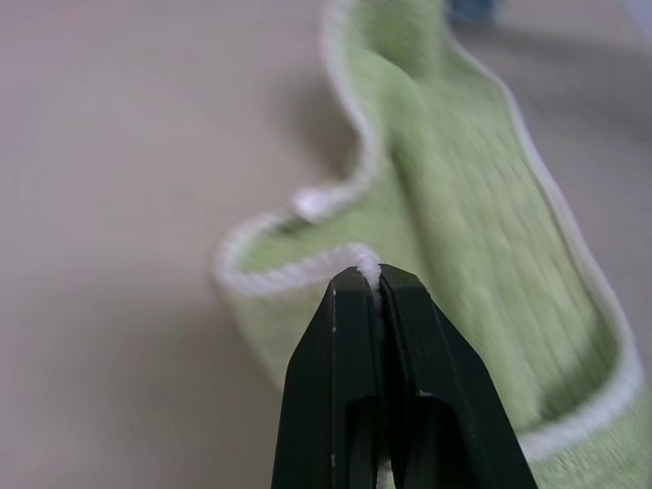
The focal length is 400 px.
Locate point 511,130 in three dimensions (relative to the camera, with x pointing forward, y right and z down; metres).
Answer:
(0.281, 0.130, -0.079)

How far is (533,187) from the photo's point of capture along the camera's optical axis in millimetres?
245

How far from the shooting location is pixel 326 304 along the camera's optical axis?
0.079 meters

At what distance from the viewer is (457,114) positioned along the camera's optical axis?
28.4 cm

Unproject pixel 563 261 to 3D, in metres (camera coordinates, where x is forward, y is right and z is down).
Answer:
(0.211, 0.126, 0.010)

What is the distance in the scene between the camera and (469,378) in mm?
62

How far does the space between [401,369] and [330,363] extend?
0.037 ft

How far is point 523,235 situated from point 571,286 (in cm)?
3.6

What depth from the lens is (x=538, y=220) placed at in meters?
0.228

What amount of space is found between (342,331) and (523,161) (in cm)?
23.8

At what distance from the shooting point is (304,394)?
0.060 metres

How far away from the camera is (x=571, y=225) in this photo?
0.748ft

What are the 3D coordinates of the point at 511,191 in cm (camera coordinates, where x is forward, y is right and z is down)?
(24.1, 11.2, -3.2)

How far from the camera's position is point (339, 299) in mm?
76

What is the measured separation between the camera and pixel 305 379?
0.063 metres

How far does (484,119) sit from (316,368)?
0.272 meters

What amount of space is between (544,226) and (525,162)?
5.5 centimetres

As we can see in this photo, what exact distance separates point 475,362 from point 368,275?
0.031 m
